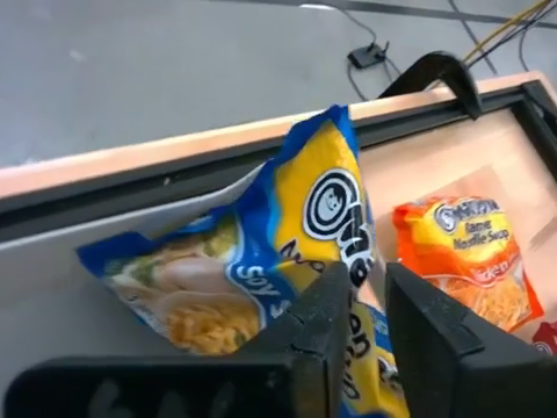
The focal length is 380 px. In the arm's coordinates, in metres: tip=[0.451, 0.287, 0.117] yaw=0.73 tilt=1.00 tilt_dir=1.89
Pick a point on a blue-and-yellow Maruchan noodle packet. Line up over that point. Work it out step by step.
Blue-and-yellow Maruchan noodle packet: at (209, 279)
Where the gripper would land: (240, 344)
Error right in the picture ≈ -0.034 m
Error up in the picture ≈ 0.010 m
Picture right, in the arm's axes = (cos(yaw), sin(yaw)) = (cos(0.73), sin(0.73)) = (0.745, 0.667)
Picture up, in the arm's axes = (-sin(yaw), cos(yaw)) = (-0.667, 0.745)
Move = error right × picture right + error up × picture up = -0.034 × (0.745, 0.667) + 0.010 × (-0.667, 0.745) = (-0.032, -0.015) m
Target = tip + move = (0.451, 0.287) + (-0.032, -0.015) = (0.419, 0.272) m
Length of the move = √((-0.032)² + (-0.015)²) = 0.035 m
Lined up before the move (within 0.02 m)? 0.035 ≥ 0.02, so no
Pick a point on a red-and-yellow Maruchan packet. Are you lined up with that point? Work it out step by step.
Red-and-yellow Maruchan packet: at (457, 247)
Where the gripper would land: (240, 344)
Error right in the picture ≈ 0.127 m
Error up in the picture ≈ 0.069 m
Picture right, in the arm's axes = (cos(yaw), sin(yaw)) = (cos(0.73), sin(0.73)) = (0.745, 0.667)
Picture up, in the arm's axes = (-sin(yaw), cos(yaw)) = (-0.667, 0.745)
Move = error right × picture right + error up × picture up = 0.127 × (0.745, 0.667) + 0.069 × (-0.667, 0.745) = (0.049, 0.136) m
Target = tip + move = (0.451, 0.287) + (0.049, 0.136) = (0.500, 0.423) m
Length of the move = √(0.049² + 0.136²) = 0.145 m
Lined up (within 0.02 m)? 0.145 ≥ 0.02, so no
